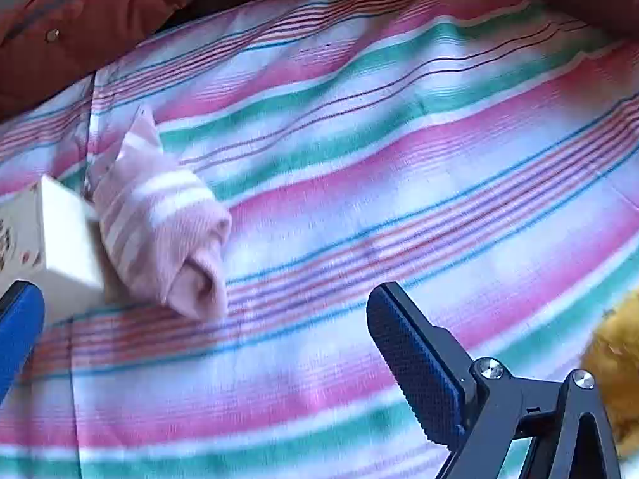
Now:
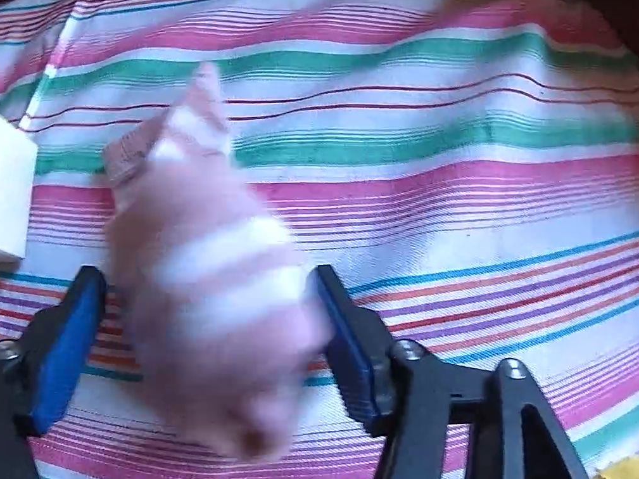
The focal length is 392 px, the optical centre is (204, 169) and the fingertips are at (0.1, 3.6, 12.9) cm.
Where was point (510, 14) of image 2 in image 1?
[421, 15]
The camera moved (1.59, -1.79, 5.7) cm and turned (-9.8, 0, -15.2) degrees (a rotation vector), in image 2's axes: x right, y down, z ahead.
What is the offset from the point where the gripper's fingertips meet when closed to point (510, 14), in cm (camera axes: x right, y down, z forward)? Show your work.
In image 1: (421, 15)
Lens distortion: too large to triangulate
Depth ≈ 13.9 cm
Right of the camera ≈ 15.3 cm
Down from the camera ≈ -7.7 cm
Offset = (right, down, depth) − fingertips = (15.3, -7.7, 13.9) − (0.1, 3.6, 12.9) = (15.2, -11.3, 1.0) cm
If I closed now, would that point be between the fingertips? no
